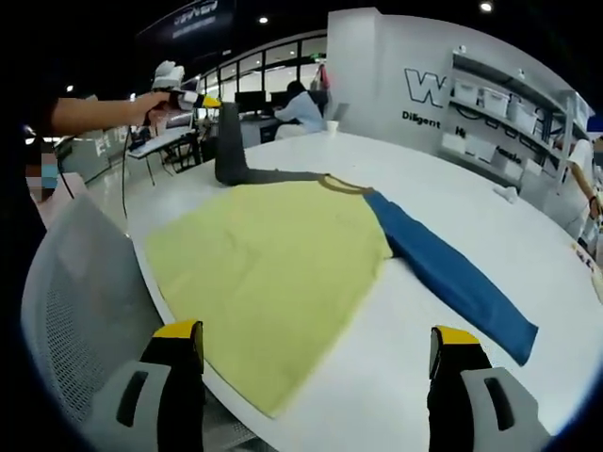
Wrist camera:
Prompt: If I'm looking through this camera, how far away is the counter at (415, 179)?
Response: I'd say 0.53 meters.

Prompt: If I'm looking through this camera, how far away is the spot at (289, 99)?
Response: I'd say 1.90 meters.

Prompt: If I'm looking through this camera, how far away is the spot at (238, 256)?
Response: I'd say 0.26 meters.

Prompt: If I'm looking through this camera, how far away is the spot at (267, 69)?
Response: I'd say 3.17 meters.

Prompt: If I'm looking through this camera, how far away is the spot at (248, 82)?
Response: I'd say 3.58 meters.

